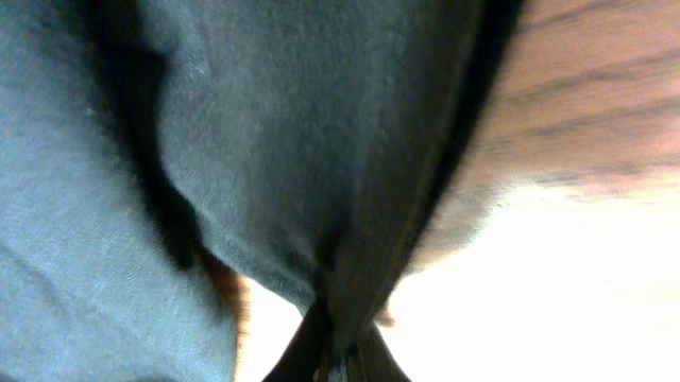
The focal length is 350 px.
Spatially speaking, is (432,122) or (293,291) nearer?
(432,122)

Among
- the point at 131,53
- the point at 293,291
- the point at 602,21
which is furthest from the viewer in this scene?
the point at 293,291

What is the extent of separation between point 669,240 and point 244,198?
0.093 m

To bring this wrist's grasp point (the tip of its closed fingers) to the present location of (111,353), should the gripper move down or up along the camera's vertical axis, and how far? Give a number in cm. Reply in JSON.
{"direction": "down", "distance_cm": 3.7}

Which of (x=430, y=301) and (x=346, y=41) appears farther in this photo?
(x=430, y=301)

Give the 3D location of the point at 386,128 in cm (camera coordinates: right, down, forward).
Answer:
(1.0, -1.3, 7.2)

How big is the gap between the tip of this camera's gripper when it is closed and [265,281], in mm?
26

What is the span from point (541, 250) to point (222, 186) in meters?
0.079

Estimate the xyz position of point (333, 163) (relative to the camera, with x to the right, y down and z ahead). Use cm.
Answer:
(-0.1, -0.6, 8.1)

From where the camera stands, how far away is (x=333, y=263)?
0.306ft

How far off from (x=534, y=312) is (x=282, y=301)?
0.242ft

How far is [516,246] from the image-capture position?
0.251 feet

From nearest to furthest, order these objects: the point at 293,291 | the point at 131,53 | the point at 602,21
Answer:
1. the point at 602,21
2. the point at 131,53
3. the point at 293,291

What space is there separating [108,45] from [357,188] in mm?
68

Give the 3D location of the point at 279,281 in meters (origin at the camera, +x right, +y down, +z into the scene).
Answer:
(-0.017, 0.028, 0.104)

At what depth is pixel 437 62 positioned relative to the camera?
6.2cm

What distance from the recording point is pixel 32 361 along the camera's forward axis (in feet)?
0.521

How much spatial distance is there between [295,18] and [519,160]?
0.167 ft

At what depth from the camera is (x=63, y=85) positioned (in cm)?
8.2

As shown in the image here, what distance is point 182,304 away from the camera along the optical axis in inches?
4.59

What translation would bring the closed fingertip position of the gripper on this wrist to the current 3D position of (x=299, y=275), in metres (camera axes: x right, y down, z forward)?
(-0.011, -0.010, 0.004)

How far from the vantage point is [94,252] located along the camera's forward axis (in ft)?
0.353

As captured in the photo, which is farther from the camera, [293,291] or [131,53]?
[293,291]

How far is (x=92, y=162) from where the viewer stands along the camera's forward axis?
0.093m

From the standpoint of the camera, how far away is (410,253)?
87 millimetres

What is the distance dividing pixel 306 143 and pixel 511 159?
4.3 centimetres

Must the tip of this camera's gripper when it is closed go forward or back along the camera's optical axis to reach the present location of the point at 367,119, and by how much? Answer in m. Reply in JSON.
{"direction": "back", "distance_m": 0.022}
